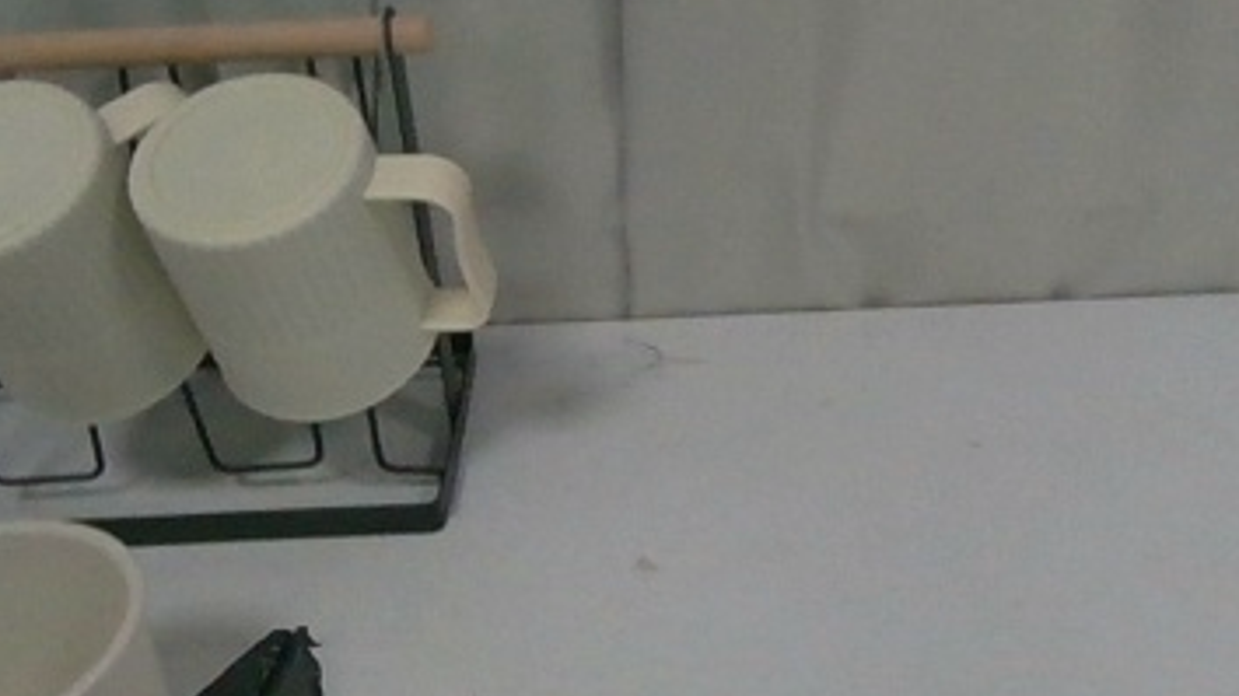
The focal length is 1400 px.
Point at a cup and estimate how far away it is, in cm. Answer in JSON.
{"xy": [267, 201], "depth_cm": 42.2}
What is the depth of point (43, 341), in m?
0.451
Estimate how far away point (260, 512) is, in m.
0.519
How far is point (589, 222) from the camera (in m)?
0.607
